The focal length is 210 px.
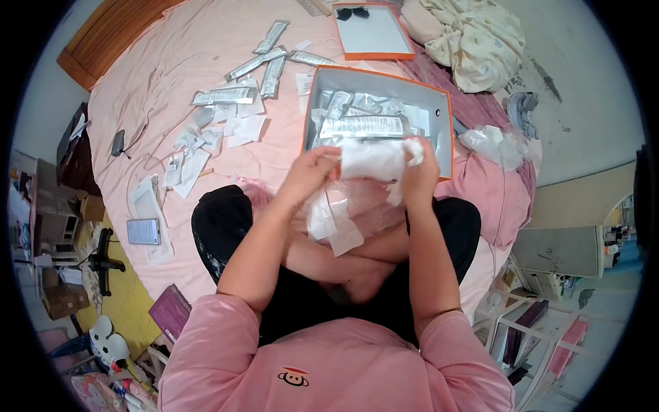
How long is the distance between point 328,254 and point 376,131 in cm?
27.9

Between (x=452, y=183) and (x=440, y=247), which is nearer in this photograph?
(x=440, y=247)

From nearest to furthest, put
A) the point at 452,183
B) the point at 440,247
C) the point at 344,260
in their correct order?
the point at 440,247 → the point at 344,260 → the point at 452,183

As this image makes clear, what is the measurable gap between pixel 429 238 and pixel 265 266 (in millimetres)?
243

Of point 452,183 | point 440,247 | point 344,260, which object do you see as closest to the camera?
point 440,247

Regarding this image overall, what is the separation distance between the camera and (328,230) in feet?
1.51

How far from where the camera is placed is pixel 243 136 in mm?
485

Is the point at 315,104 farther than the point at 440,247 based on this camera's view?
Yes

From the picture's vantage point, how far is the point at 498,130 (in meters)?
0.44

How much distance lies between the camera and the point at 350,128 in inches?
17.00

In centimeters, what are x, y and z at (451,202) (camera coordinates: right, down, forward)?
(25.8, 0.7, 39.3)

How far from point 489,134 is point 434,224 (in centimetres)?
37.4

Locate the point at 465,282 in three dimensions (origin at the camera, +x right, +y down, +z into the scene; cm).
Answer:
(37.5, 22.9, 45.9)

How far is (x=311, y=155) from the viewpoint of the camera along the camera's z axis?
30.8 centimetres

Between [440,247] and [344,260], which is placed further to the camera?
[344,260]

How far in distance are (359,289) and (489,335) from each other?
48.1cm

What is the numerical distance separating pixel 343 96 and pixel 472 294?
64.7 centimetres

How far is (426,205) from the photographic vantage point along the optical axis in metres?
0.29

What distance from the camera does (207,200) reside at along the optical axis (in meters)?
0.34

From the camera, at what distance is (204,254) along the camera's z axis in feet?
1.07

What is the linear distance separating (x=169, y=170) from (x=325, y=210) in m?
0.45

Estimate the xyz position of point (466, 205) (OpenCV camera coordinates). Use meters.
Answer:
(0.301, 0.013, 0.392)

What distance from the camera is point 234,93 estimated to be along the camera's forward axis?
0.47 metres
